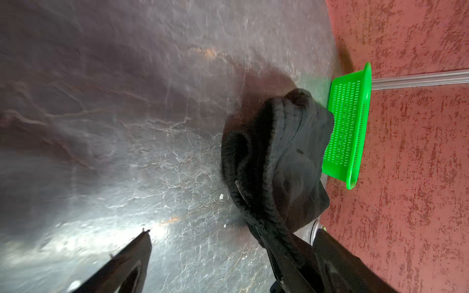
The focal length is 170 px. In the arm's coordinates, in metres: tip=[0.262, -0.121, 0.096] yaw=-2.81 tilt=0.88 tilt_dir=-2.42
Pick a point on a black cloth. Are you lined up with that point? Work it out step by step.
Black cloth: at (272, 151)
Going straight down, the gripper lands at: (157, 192)
Gap right in the image: about 0.083 m
Gap up in the image: about 0.033 m
Image right, in the arm's axes = (cos(yaw), sin(yaw)) = (cos(-2.81), sin(-2.81)) = (-0.946, -0.326)
Image up, in the arm's axes = (-sin(yaw), cos(yaw)) = (0.326, -0.946)
Move = gap right * image right + gap up * image up = 0.083 * (-0.946, -0.326) + 0.033 * (0.326, -0.946) = (-0.068, -0.058) m
New position = tip + move = (0.262, -0.121) + (-0.068, -0.058) = (0.194, -0.179) m
Distance to move = sqrt((-0.068)^2 + (-0.058)^2) = 0.089 m
Lined up (within 0.02 m)? 0.089 >= 0.02, so no
